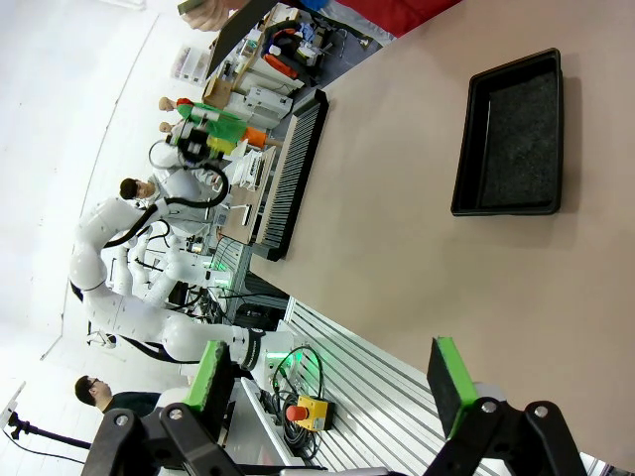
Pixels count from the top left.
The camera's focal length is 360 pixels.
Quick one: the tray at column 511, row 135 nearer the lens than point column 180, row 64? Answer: yes
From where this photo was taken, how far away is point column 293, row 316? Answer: 114.8 cm
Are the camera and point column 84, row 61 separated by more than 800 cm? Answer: no
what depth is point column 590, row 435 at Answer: 19.8 cm
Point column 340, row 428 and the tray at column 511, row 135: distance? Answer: 70.8 cm
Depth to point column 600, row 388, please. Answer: 20.7 cm
